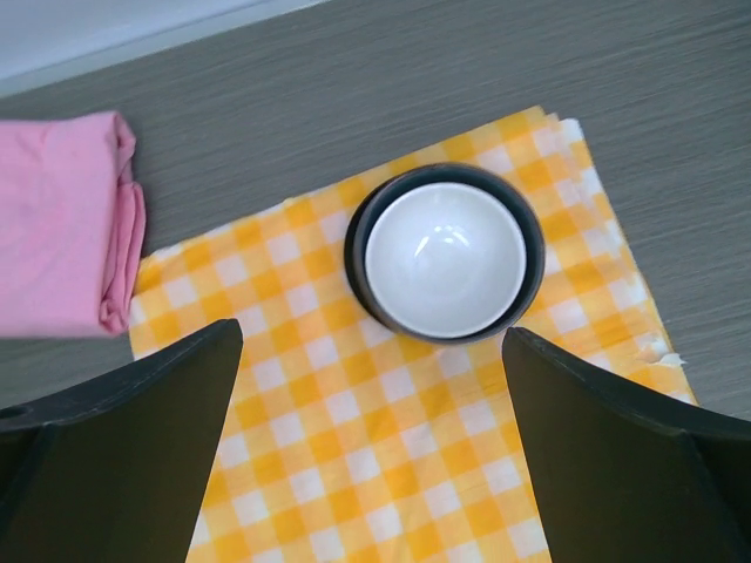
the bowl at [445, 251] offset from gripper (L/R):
6 cm to the right
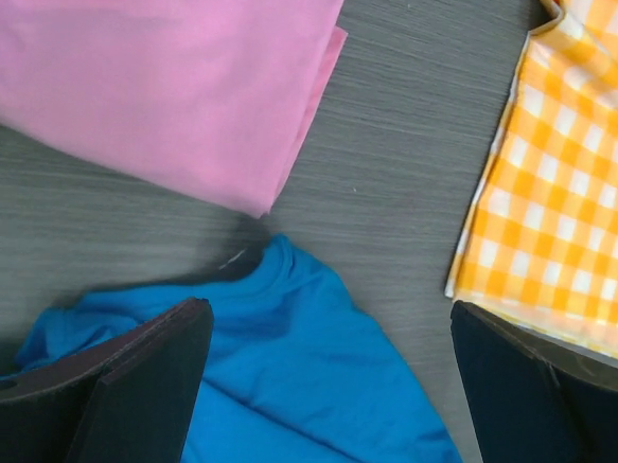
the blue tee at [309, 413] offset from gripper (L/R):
2 cm to the left
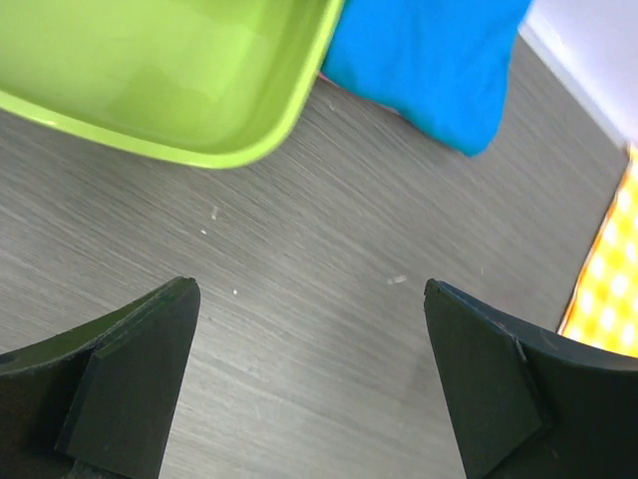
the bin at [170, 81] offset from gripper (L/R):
11 cm to the left
